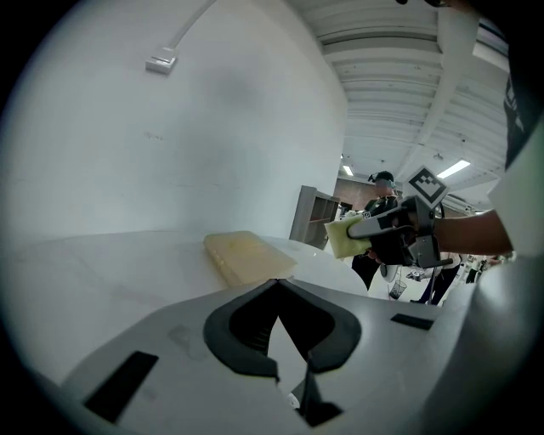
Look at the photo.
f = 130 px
**quick q: the cloth at x=341, y=241 farther from cam than the book at x=247, y=257? (yes/no)**
no

**quick q: the spot at x=364, y=119 farther from cam than the spot at x=340, y=121? (yes/no)**
yes

**quick q: the spot at x=351, y=183 farther from cam than the spot at x=201, y=257? (yes/no)**
yes

**quick q: the spot at x=257, y=233 farther from cam than the spot at x=339, y=194? (yes/no)**
no

**Estimate depth: the spot at x=207, y=262. Use metres. Tell me briefly.**
Around 0.297m.

**Estimate, in the real 3D scene, the distance from the book at x=247, y=257 to the spot at x=201, y=257. Use metres. Answer in a sentence.**
I get 0.133m.

